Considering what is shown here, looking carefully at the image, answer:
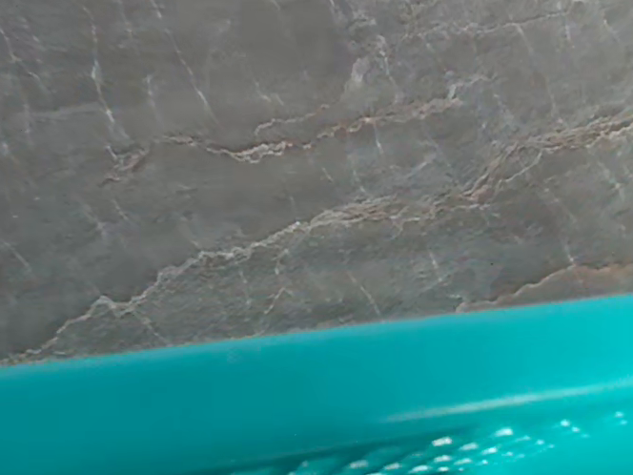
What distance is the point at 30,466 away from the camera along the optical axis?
72 millimetres

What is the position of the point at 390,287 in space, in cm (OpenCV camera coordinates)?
(2.3, 1.5, 19.4)

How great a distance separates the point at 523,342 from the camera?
86mm

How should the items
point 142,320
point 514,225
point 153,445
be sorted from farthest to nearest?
point 514,225
point 142,320
point 153,445

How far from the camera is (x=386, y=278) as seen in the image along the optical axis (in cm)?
19.4

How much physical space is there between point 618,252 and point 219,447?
0.18 metres

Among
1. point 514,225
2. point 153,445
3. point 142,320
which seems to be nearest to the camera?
point 153,445

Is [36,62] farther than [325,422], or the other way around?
[36,62]

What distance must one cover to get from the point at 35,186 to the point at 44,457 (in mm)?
121

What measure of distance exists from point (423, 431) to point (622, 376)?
29mm

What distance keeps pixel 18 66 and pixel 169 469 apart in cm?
14.5

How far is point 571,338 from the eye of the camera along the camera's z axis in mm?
87

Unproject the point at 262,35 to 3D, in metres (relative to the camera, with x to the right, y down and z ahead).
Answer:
(-0.016, -0.057, 0.203)

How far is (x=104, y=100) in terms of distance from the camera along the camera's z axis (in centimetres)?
18.8

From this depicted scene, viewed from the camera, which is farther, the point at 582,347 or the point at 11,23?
the point at 11,23

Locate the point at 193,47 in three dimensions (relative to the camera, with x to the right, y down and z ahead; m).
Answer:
(-0.037, -0.052, 0.197)

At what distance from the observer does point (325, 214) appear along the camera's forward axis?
0.20 meters

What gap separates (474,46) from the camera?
0.721ft

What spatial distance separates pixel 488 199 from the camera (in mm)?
208

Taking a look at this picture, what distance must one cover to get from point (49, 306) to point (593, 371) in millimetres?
138

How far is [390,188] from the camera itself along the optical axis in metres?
0.20

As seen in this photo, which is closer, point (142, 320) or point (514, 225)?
point (142, 320)
